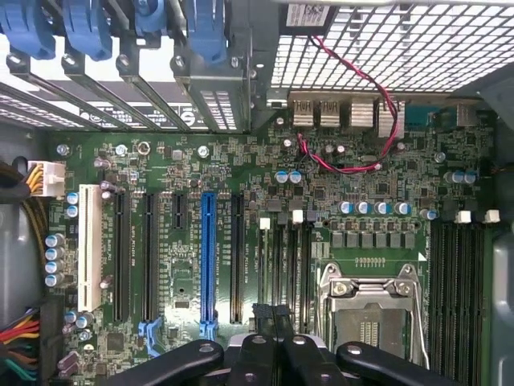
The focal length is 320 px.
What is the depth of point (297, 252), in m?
0.226
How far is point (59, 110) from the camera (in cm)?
17.2
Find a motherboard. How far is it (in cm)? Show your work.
Position in the image: (214, 225)
Opposite edges: (54, 253), (431, 237)
Span in pixels = √((431 − 54)² + (253 − 237)²) = 377 px
Actual span ≈ 26.8 cm
Depth = focal length × actual span / span in pixels = 320 × 26.8 / 377 = 22.7 cm
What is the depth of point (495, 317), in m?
0.228
